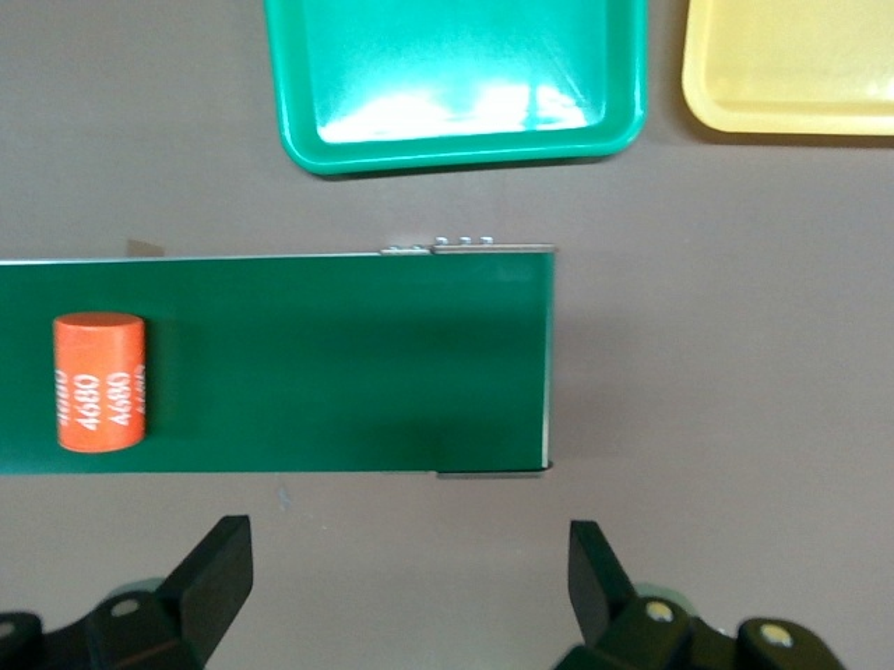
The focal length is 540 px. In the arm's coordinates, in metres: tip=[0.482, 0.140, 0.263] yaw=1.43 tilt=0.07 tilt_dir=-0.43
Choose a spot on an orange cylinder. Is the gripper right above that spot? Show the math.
Orange cylinder: at (101, 345)
Going straight down, the gripper lands at: (437, 373)
Offset right in the picture ≈ -0.207 m
Offset up in the picture ≈ 0.025 m
Picture right, in the arm's axes = (cos(yaw), sin(yaw)) = (cos(1.43), sin(1.43)) = (0.140, 0.990)
Picture up, in the arm's axes = (-sin(yaw), cos(yaw)) = (-0.990, 0.140)
Move = offset right · picture right + offset up · picture up = -0.207 · (0.140, 0.990) + 0.025 · (-0.990, 0.140) = (-0.054, -0.201) m
New position = tip + move = (0.482, 0.140) + (-0.054, -0.201) = (0.428, -0.061) m
Distance to move = √((-0.054)² + (-0.201)²) = 0.208 m
Lined up (within 0.02 m)? 0.208 ≥ 0.02, so no
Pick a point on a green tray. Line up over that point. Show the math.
Green tray: at (386, 84)
Going straight down, the gripper lands at: (437, 373)
Offset right in the picture ≈ -0.036 m
Offset up in the picture ≈ 0.199 m
Picture right, in the arm's axes = (cos(yaw), sin(yaw)) = (cos(1.43), sin(1.43)) = (0.140, 0.990)
Picture up, in the arm's axes = (-sin(yaw), cos(yaw)) = (-0.990, 0.140)
Move = offset right · picture right + offset up · picture up = -0.036 · (0.140, 0.990) + 0.199 · (-0.990, 0.140) = (-0.202, -0.008) m
New position = tip + move = (0.482, 0.140) + (-0.202, -0.008) = (0.280, 0.132) m
Distance to move = √((-0.202)² + (-0.008)²) = 0.202 m
Lined up before the move (within 0.02 m)? 0.202 ≥ 0.02, so no
